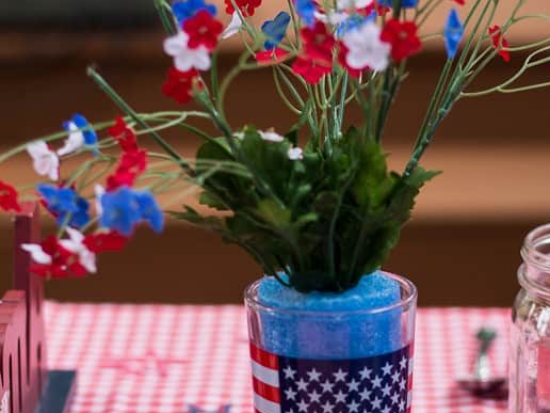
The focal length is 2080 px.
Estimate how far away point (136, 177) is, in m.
0.89
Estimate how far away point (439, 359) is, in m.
1.30
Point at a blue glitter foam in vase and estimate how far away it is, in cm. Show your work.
Position in the image: (334, 320)
Endpoints: (261, 321), (411, 316)
Size in pixels = √((411 - 261)² + (321 - 316)²) = 150 px
Real size ≈ 6.9 cm
Distance = focal length · real size / size in pixels = 2080 · 6.9 / 150 = 95.7 cm
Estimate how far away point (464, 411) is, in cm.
122.3
